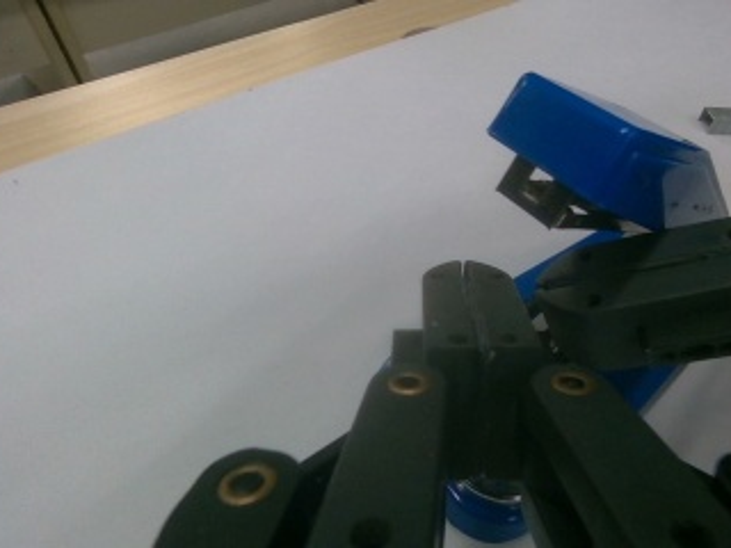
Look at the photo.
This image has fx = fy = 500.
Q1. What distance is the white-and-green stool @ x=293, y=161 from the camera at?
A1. I can't tell, because I don't see any white-and-green stool.

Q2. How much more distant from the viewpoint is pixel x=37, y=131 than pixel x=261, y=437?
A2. Approximately 13.7 cm.

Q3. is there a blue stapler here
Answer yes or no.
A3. Yes.

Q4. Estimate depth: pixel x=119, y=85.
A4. About 30.8 cm.

